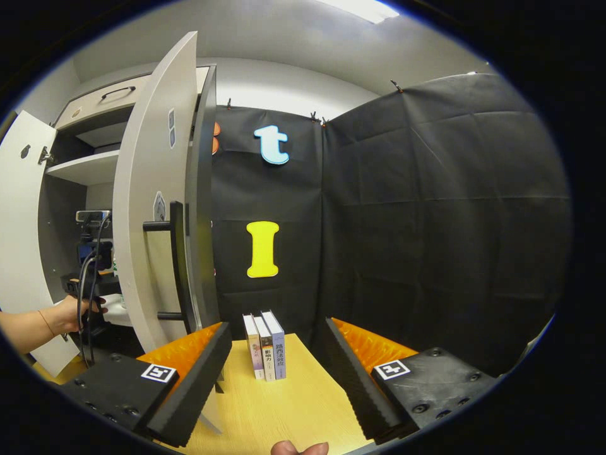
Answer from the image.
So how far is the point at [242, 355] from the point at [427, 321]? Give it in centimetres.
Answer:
About 75.4 centimetres.
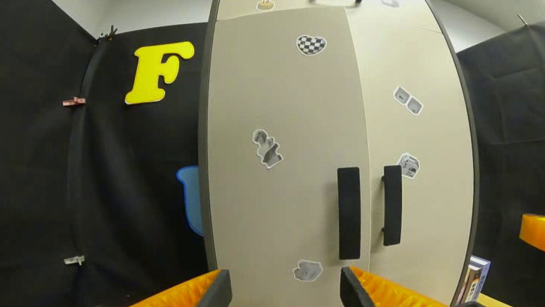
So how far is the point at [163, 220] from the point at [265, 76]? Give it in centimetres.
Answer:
About 82.6 centimetres.
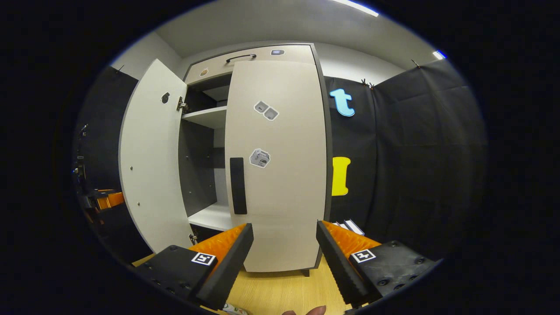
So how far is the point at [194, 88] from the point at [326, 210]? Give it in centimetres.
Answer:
About 67.2 centimetres.
